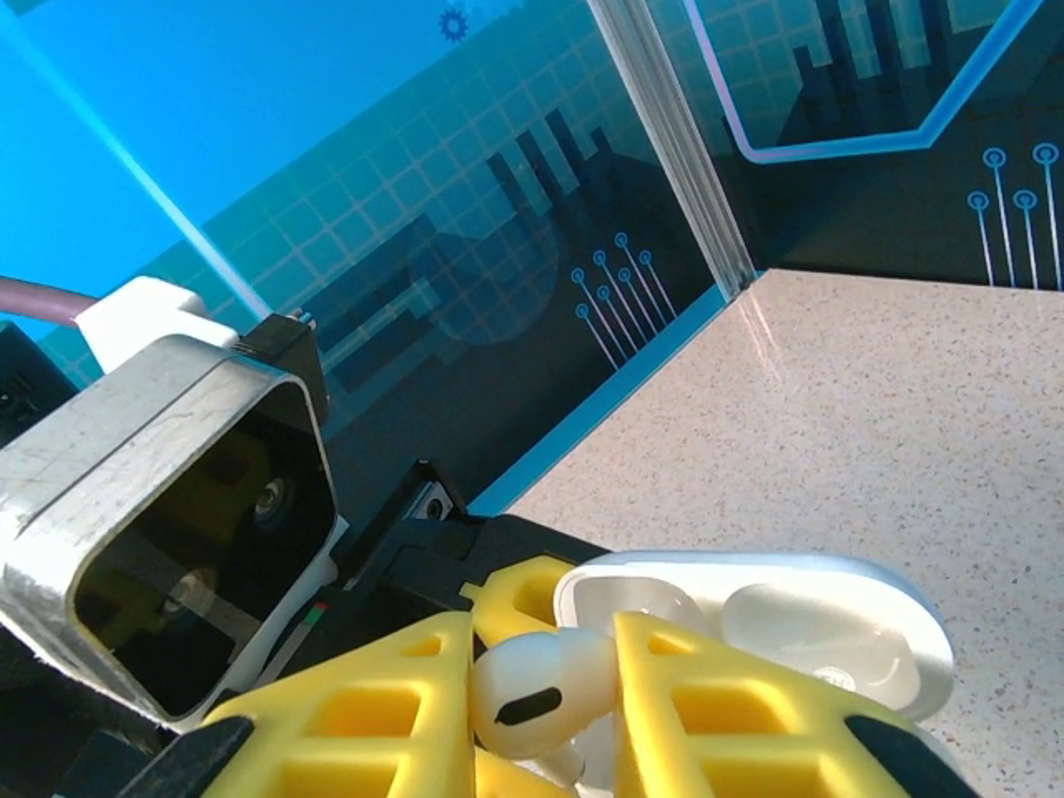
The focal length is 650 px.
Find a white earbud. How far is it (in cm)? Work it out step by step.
Pixel: (544, 685)
Edges: (544, 632), (544, 757)
Size in pixels = 757 - 632 = 125 px
Real size ≈ 1.5 cm
Distance = focal length · real size / size in pixels = 650 · 1.5 / 125 = 7.8 cm
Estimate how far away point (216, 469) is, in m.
0.089
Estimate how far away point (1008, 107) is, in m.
0.497
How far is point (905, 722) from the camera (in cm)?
6.2
